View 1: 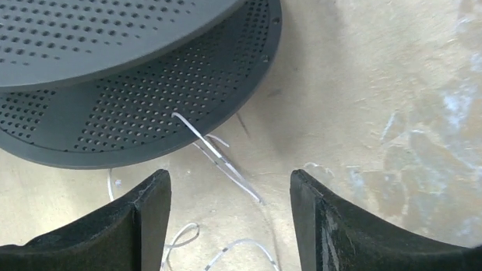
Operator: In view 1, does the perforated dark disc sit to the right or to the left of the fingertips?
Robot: Left
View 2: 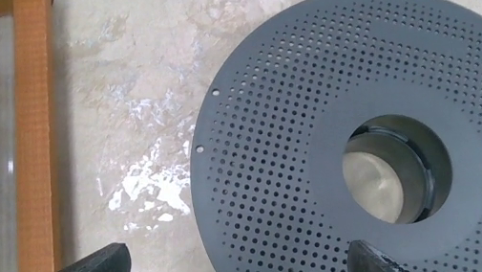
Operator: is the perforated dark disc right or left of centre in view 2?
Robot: Right
